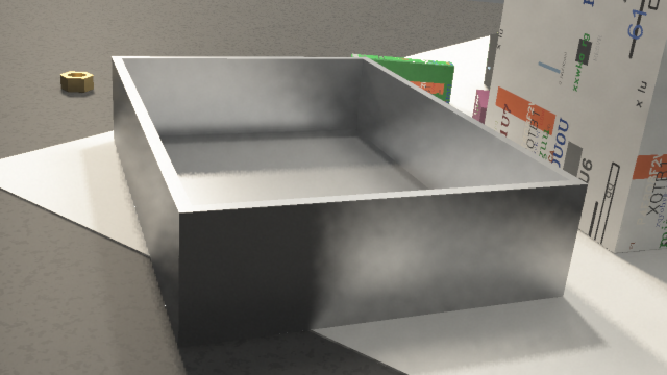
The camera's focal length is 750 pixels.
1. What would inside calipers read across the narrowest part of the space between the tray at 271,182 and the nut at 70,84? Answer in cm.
10.9 centimetres
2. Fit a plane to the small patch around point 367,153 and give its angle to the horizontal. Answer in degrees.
0°
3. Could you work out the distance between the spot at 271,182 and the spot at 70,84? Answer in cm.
21.5 centimetres
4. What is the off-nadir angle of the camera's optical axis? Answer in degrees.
68°
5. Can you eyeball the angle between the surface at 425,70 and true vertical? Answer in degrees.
0°
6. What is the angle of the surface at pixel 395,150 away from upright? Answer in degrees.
0°
